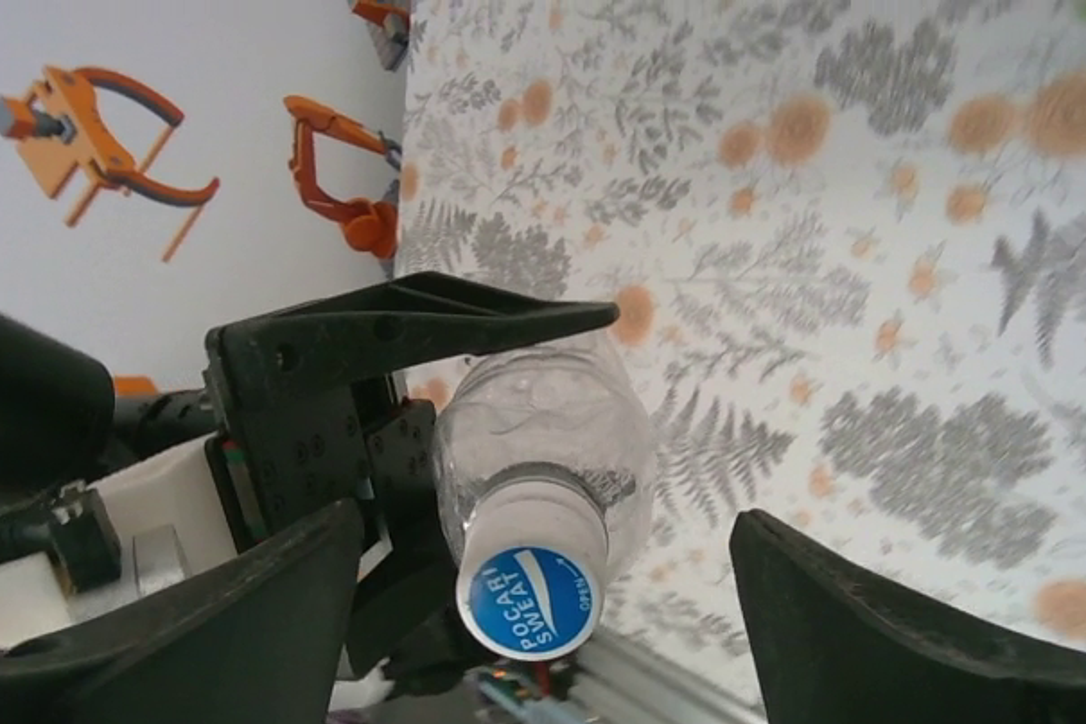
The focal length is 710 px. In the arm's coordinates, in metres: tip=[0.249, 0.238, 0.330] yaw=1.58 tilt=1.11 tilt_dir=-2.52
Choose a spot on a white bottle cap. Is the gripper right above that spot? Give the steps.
White bottle cap: at (535, 565)
Where the gripper would land: (544, 519)
Offset right in the picture ≈ 0.010 m
Offset up in the picture ≈ -0.006 m
Picture right, in the arm's axes = (cos(yaw), sin(yaw)) = (cos(1.58), sin(1.58)) = (-0.009, 1.000)
Picture up, in the arm's axes = (-sin(yaw), cos(yaw)) = (-1.000, -0.009)
Move = offset right · picture right + offset up · picture up = 0.010 · (-0.009, 1.000) + (-0.006) · (-1.000, -0.009) = (0.006, 0.010) m
Goal = tip + move = (0.249, 0.238) + (0.006, 0.010) = (0.255, 0.248) m
Distance to move = √(0.006² + 0.010²) = 0.012 m
Lined up (within 0.02 m)? 0.012 < 0.02, so yes
